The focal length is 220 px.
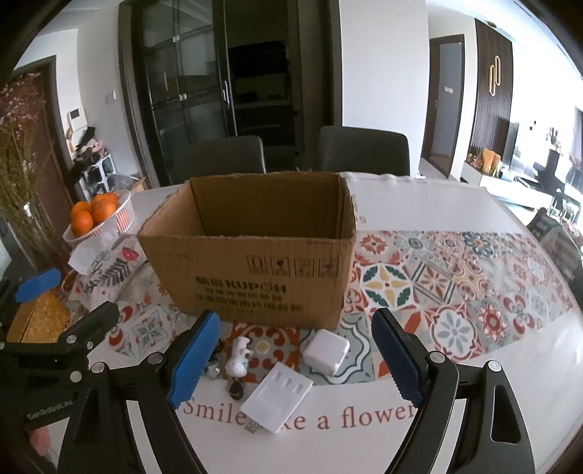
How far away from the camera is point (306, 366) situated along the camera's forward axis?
24.4cm

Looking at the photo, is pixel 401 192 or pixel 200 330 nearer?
pixel 200 330

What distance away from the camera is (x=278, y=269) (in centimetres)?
20.6

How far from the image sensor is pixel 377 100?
111.2 cm

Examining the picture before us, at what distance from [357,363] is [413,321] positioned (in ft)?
0.34

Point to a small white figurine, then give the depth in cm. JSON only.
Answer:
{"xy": [239, 357], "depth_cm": 23.2}

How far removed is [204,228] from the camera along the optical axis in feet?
1.19

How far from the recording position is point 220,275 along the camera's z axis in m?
0.22

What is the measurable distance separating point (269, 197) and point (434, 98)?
3810 millimetres

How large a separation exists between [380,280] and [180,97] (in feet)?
5.64

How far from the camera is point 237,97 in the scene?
52.81 inches

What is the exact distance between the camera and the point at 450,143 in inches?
98.74

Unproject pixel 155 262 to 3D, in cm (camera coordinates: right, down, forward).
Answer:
(-16.4, 1.3, 22.7)

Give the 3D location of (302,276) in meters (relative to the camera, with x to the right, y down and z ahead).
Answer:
(0.008, 0.024, 0.209)

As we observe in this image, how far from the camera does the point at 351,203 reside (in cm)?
21.6

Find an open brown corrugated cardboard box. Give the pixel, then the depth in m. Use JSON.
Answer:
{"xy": [251, 270], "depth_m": 0.212}

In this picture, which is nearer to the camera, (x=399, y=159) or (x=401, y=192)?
(x=401, y=192)

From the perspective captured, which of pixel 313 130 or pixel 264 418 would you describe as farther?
pixel 313 130

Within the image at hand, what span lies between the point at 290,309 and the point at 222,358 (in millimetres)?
112
